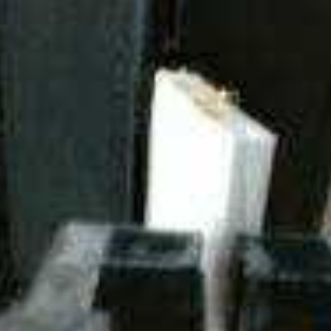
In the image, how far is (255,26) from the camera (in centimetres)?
9.1

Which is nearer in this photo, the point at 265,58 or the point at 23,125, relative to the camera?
the point at 265,58

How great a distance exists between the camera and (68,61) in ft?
0.40

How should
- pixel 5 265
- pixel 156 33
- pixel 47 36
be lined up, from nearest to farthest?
pixel 156 33 → pixel 47 36 → pixel 5 265

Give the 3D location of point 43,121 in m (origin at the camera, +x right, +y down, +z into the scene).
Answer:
(-0.034, -0.012, 0.155)

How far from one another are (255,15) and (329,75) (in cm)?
2.0

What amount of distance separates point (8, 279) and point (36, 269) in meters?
0.32

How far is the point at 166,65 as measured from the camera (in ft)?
0.29

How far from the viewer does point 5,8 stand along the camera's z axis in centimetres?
20.8

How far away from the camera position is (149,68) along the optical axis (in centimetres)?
8.8

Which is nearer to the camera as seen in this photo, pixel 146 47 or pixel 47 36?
pixel 146 47

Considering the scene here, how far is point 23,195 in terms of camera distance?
21.5 cm

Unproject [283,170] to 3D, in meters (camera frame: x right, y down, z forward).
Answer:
(0.023, 0.001, 0.105)

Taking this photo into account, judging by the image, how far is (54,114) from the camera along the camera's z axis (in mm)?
140

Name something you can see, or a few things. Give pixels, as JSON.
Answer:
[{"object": "white block", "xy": [202, 170]}]

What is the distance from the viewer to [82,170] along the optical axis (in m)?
0.12

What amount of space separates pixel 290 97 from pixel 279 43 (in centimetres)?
1.0
